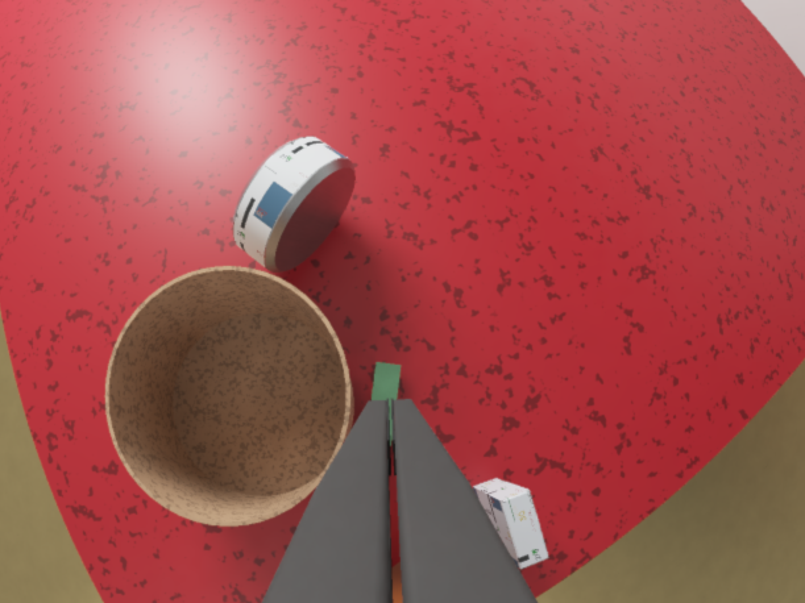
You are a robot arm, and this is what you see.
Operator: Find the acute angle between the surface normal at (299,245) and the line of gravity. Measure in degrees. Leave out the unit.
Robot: 90
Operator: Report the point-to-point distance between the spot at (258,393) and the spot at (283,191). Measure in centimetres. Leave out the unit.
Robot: 12.9
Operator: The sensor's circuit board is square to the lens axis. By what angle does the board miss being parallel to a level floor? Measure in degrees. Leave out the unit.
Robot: 16
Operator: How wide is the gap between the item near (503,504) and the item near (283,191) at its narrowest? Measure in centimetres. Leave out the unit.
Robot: 18.3
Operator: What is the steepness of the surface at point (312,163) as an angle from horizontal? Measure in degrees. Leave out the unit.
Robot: 18
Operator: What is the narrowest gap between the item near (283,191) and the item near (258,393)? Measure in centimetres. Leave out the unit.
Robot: 1.8
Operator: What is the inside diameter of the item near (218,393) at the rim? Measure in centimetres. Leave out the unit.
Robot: 11.9
